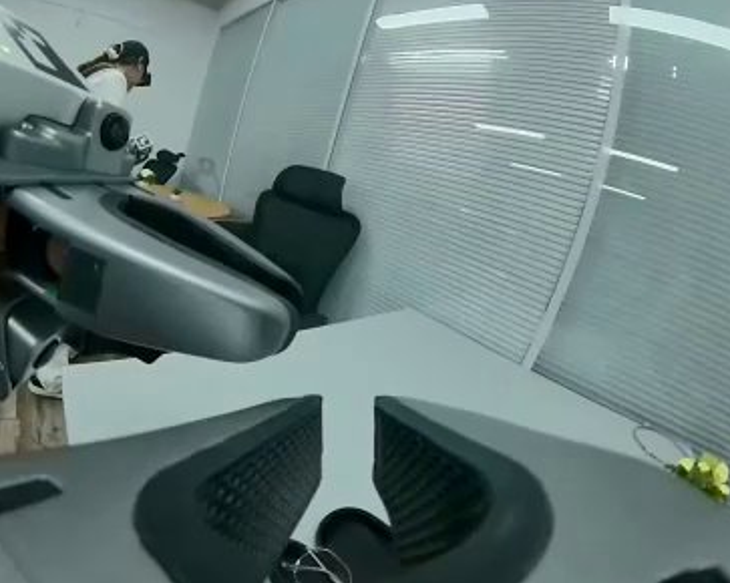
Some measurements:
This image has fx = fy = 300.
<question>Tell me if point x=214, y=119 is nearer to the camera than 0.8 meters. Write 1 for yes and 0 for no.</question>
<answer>0</answer>
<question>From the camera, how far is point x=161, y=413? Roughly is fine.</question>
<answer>0.37 meters</answer>
